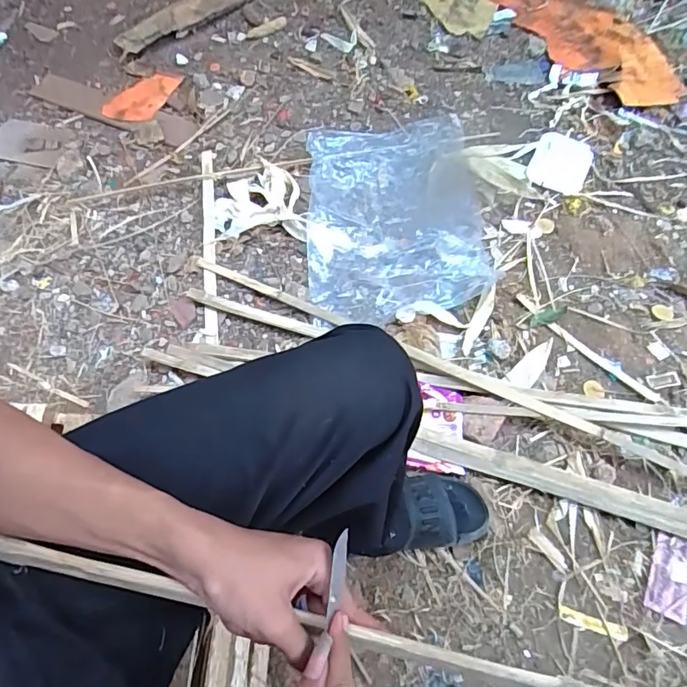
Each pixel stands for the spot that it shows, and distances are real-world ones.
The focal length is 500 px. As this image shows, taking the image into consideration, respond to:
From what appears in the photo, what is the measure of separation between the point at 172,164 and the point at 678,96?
122.1cm

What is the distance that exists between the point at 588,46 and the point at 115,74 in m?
1.23

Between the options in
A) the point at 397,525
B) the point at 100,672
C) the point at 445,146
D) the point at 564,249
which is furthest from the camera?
the point at 445,146

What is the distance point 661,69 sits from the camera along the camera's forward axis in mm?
1234

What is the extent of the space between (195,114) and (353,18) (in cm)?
53.2

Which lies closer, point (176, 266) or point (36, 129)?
point (176, 266)

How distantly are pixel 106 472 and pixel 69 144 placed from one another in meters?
1.16

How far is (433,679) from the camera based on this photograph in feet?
2.26

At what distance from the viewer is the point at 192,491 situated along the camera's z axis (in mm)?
351

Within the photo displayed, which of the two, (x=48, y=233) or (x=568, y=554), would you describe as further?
(x=48, y=233)

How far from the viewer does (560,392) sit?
0.85 m

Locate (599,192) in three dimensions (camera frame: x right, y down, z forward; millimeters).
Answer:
(552, -327, 1082)

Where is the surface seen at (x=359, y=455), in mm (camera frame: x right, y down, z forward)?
(12, 84, 375)

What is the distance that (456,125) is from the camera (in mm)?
1184

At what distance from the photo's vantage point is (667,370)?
889 mm

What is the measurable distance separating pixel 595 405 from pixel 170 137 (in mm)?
1100

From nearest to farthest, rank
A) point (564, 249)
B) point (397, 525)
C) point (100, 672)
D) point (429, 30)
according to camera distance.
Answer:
point (100, 672) < point (397, 525) < point (564, 249) < point (429, 30)

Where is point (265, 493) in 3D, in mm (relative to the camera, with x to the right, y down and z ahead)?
(-56, 106, 356)

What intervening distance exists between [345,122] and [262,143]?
20.8 centimetres

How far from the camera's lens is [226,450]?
1.182ft

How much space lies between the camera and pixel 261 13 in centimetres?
141.6

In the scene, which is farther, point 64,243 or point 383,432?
point 64,243

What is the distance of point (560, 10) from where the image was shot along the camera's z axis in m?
1.32
